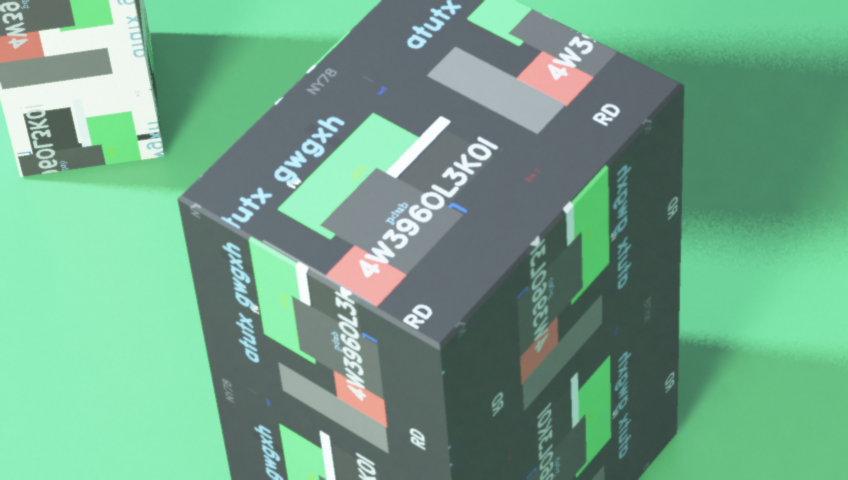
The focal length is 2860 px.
Question: Would you say pixel (692, 253) is behind pixel (306, 240), depth-wise, from the camera's view? Reply YES or NO.
Answer: YES

Question: What distance separates pixel (672, 419) from pixel (477, 45)?
Answer: about 0.123 m

Question: Tell me how far into the scene pixel (608, 115) sits, measured from the camera.
Answer: about 0.573 m

